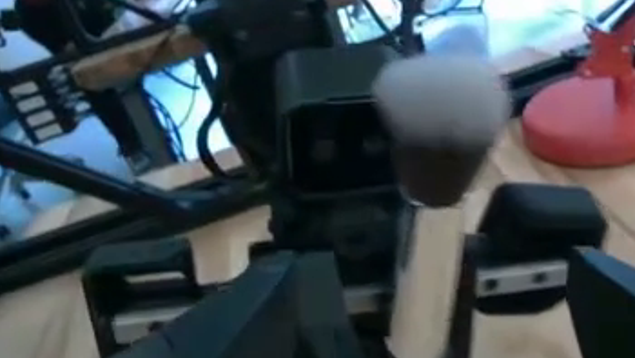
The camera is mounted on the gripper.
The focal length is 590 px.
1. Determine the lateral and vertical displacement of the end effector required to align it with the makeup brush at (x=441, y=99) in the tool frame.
Left: 0.1 inches / up: 1.3 inches
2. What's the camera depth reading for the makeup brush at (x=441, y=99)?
3.9 inches
